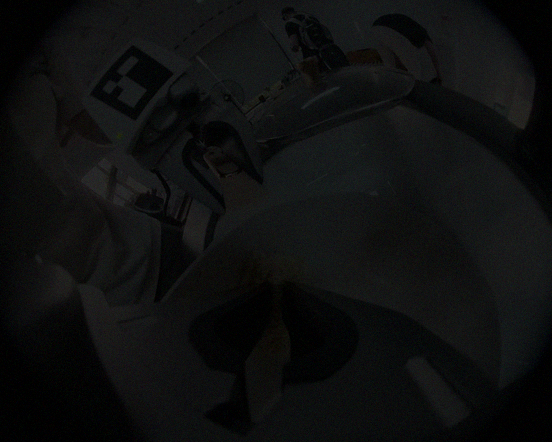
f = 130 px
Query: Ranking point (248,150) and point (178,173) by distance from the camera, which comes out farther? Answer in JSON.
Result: {"answer": "point (248,150)"}
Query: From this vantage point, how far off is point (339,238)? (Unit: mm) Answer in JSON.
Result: {"answer_mm": 157}
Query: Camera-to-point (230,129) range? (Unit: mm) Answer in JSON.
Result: {"answer_mm": 115}
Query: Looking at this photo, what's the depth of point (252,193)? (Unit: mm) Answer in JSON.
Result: {"answer_mm": 142}
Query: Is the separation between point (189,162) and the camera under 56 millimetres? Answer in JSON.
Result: {"answer": false}
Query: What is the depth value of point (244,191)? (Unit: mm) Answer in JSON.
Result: {"answer_mm": 139}
